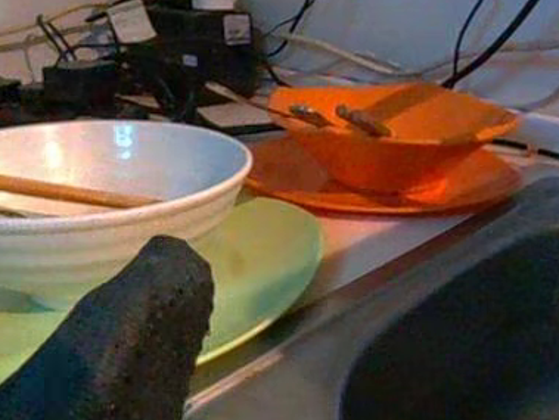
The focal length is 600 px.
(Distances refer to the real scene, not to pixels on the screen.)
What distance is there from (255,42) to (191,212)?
20.98 inches

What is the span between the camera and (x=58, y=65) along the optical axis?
1.853ft

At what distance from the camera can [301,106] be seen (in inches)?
14.69

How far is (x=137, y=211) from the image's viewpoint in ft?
0.754

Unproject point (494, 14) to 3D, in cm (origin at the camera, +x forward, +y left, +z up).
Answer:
(51.3, -19.1, 17.4)

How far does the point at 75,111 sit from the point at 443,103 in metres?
0.335

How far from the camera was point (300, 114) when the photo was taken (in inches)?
14.94

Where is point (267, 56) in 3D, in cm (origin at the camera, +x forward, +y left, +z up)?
(75.0, 1.4, 19.0)

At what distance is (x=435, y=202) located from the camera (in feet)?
1.318

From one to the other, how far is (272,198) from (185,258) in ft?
1.054

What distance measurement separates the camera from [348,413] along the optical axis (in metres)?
0.238

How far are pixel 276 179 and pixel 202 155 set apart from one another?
4.79 inches

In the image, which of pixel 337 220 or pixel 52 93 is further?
pixel 52 93

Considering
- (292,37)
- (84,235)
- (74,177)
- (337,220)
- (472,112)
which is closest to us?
(84,235)

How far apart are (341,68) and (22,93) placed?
32.3cm

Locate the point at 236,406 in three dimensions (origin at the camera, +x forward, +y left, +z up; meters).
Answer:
(0.229, 0.016, -0.076)

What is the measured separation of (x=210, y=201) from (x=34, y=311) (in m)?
0.101

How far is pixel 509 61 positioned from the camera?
0.518m

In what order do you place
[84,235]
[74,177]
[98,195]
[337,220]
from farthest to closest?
[337,220] > [74,177] > [98,195] > [84,235]

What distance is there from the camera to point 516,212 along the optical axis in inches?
15.83

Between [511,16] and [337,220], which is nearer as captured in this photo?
[337,220]

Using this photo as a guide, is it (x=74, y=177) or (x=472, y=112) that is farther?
(x=472, y=112)

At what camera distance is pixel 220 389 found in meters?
0.238
